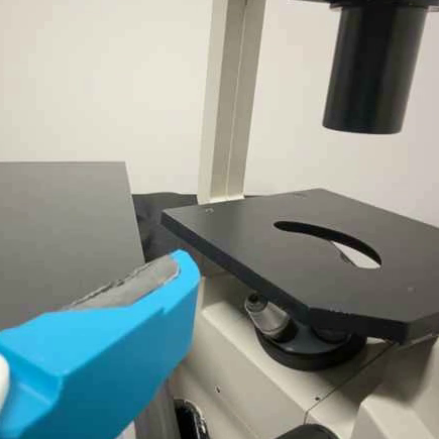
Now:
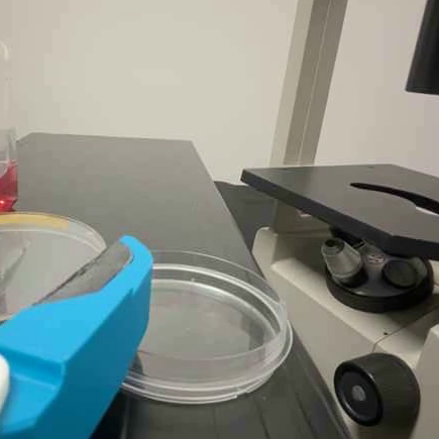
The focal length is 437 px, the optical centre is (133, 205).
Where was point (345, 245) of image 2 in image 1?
[268, 303]
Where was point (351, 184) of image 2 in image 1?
[275, 224]
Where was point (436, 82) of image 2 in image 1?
[352, 114]
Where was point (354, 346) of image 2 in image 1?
[286, 411]
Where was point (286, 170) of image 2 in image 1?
[211, 207]
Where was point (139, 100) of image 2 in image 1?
[77, 112]
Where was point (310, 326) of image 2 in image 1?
[242, 383]
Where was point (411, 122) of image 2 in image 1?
hidden
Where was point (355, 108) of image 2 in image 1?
[295, 110]
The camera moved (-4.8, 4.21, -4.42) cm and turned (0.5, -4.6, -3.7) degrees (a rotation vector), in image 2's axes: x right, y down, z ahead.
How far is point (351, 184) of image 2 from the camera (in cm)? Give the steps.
In image 1: (275, 224)
Lens distortion: small
Corrected for the turn = (275, 224) rotated by (-0.5, 4.6, 3.7) degrees = (313, 239)
Disparity in y = 239 − 184 = 55 px
Pixels from centre = 239 − 205 = 34 px
Depth = (focal length × move down − pixels from centre × move ahead) ÷ disparity = (437 × 4.21 − 34 × (-4.42)) ÷ 55 = (1839.77 − (-150.28)) ÷ 55 = 1990.05 ÷ 55 = 36.2 cm
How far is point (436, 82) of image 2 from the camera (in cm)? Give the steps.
In image 1: (352, 114)
Lens distortion: too large to triangulate
Estimated depth ≈ 30.1 cm
